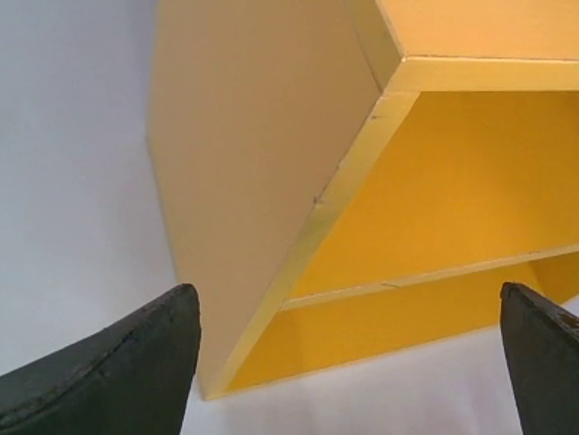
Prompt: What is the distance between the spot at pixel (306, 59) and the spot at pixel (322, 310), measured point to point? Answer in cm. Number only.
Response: 31.5

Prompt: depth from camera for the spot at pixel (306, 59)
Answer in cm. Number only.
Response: 18.2

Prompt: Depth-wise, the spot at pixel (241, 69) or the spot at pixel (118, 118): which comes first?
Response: spot at pixel (241, 69)

